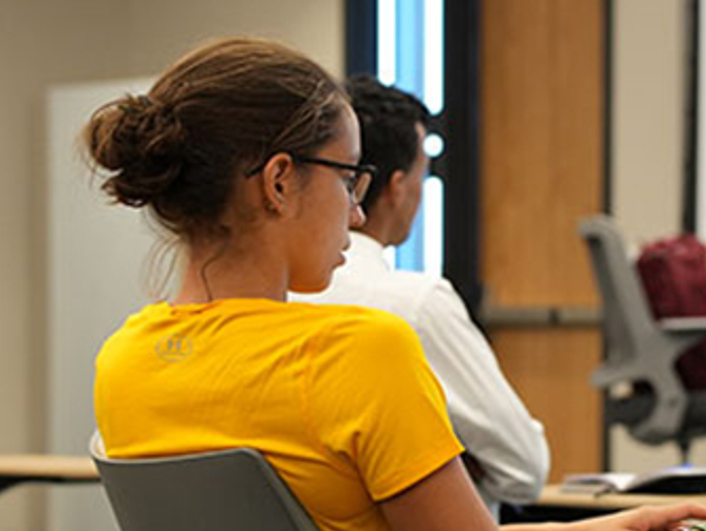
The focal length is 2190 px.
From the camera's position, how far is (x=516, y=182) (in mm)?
8001

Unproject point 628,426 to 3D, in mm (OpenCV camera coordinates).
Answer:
(808, 470, 6392)

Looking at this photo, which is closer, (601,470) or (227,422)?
(227,422)

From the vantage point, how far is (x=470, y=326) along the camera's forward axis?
9.60 ft

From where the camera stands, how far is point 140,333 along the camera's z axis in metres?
2.24

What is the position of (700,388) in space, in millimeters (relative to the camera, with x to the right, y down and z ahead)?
(1010, 356, 6340)

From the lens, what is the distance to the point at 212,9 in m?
9.13

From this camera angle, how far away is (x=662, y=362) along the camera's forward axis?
6.25m

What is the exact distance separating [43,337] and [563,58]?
8.85ft

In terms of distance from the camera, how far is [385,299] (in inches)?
113

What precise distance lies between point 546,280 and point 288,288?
5.61 metres

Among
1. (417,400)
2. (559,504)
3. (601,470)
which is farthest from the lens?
(601,470)

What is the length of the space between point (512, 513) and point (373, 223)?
50 centimetres

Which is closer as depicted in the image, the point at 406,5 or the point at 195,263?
the point at 195,263

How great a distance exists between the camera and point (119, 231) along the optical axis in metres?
8.54

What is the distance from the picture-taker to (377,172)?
3.19 metres

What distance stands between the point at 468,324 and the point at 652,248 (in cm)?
360

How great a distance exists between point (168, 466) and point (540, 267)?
5.92 metres

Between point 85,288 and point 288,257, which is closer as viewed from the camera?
point 288,257

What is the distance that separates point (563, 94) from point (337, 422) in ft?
19.4

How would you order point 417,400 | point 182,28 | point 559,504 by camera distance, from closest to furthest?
point 417,400, point 559,504, point 182,28

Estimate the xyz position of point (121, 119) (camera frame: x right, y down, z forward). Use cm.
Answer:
(-24, -15, 228)

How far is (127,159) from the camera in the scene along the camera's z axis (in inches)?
89.3
